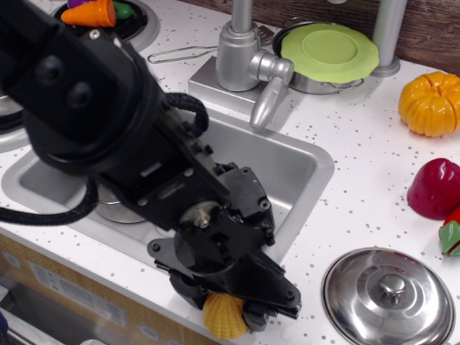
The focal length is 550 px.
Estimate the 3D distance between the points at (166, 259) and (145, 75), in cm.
19.3
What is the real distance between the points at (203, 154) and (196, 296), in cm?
18.2
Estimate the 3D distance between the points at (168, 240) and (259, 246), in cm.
9.2
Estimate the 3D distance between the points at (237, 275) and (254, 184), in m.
0.073
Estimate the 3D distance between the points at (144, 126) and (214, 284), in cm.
17.9
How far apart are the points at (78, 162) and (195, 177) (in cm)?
5.2
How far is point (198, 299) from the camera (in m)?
0.391
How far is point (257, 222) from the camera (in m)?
0.280
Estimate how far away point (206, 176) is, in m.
0.226
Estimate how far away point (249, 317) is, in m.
0.355
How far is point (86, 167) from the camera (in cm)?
17.8
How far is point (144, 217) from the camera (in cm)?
22.8
